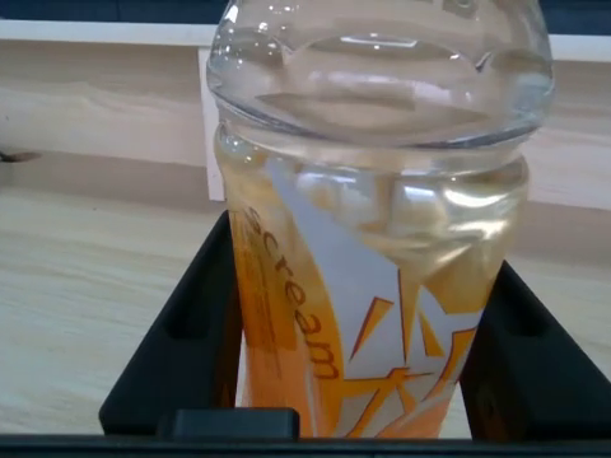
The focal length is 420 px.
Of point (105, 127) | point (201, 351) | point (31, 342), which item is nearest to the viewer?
point (201, 351)

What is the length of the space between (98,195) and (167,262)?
19.3cm

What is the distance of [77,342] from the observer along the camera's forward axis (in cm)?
26.6

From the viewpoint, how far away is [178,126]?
0.56 m

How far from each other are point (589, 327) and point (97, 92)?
61.8 centimetres

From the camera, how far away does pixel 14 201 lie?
47.0 cm

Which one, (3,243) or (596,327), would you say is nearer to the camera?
(596,327)

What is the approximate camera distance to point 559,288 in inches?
12.84

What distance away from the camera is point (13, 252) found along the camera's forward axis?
1.202 feet

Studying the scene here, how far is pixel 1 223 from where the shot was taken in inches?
16.51

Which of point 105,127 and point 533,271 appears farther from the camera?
point 105,127

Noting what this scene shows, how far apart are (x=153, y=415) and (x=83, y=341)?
0.24m

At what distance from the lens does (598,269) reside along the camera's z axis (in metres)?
0.35

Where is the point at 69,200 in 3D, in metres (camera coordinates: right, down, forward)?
(-0.261, -0.032, 0.470)

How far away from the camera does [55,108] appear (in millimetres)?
609

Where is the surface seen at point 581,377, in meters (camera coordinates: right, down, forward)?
(0.048, 0.026, 0.072)

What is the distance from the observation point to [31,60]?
586 mm

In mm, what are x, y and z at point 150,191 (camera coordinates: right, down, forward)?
(-180, -44, 495)

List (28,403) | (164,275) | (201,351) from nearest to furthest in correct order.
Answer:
(201,351)
(28,403)
(164,275)

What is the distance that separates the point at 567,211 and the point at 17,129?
29.67 inches

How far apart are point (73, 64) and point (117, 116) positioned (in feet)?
0.28

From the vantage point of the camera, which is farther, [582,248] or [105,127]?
[105,127]

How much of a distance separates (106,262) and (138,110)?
0.30 m
